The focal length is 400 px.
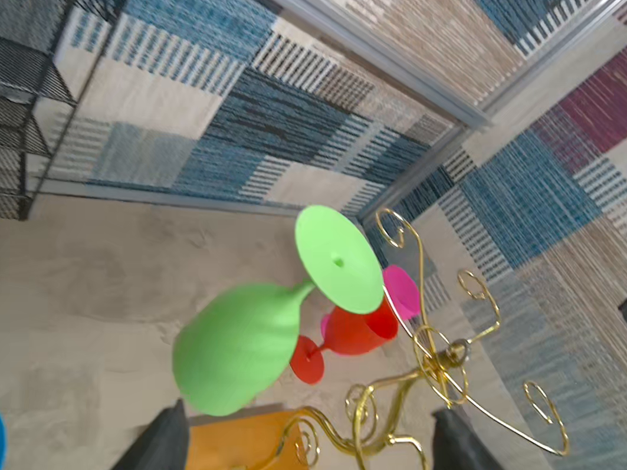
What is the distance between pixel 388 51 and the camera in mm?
545

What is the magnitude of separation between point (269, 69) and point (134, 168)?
0.829 feet

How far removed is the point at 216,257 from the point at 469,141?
0.65 metres

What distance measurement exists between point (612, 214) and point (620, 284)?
0.12 meters

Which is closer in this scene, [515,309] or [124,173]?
[124,173]

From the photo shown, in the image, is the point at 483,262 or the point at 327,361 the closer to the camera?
the point at 327,361

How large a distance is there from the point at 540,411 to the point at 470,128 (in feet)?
1.87

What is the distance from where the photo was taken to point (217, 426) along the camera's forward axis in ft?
1.60

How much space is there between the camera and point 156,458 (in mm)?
81

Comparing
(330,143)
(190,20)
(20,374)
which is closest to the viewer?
(20,374)

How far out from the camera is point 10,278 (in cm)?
44.8

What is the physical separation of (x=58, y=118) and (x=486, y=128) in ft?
2.62

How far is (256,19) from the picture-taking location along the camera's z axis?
48.9cm

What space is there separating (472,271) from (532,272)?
12.8 cm

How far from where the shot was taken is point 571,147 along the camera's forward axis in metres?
0.78

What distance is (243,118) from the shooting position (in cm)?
62.1

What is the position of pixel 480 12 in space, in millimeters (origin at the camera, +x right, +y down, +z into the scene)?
(271, -341, 622)

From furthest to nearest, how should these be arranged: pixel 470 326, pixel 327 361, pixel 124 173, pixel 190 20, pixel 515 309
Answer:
pixel 470 326 > pixel 515 309 > pixel 327 361 > pixel 124 173 > pixel 190 20

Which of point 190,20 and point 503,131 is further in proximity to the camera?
point 503,131

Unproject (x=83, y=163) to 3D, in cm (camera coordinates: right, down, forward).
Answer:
(-32.8, -9.7, 55.9)

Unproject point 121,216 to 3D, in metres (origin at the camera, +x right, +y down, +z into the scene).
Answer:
(-0.283, -0.027, 0.584)

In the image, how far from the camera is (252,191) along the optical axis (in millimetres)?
792

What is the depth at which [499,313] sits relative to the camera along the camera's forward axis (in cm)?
87.6
